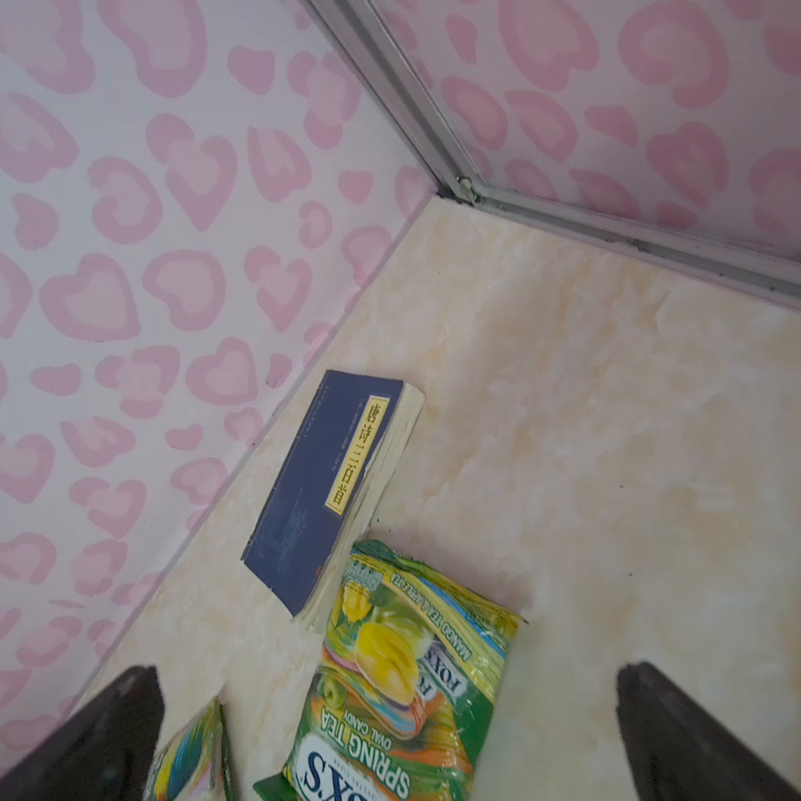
Prompt: If the dark blue book stays put, which way does the teal snack packet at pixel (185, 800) go to reach it, right or left?
Response: Right

Prompt: In this image, which way should the gripper move vertically to get closer to the teal snack packet? Answer up or down.
Response: Down

Prompt: Is 40 cm of forward travel enough to carry the fingertips beyond the point where they line up with the dark blue book?
Response: Yes

